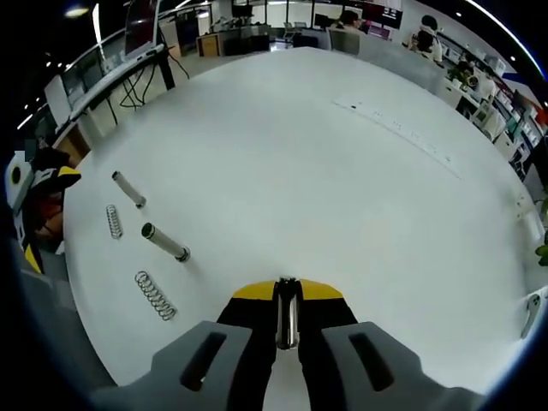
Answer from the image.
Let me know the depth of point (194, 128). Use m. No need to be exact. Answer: Depth: 0.26 metres.
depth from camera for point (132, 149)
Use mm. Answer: Maybe 246 millimetres.
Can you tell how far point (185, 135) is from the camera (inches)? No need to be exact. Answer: It's roughly 10 inches from the lens.
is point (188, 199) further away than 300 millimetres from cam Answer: no
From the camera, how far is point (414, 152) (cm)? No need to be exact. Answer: It's roughly 24 centimetres from the lens.
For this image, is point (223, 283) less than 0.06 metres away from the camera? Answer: no
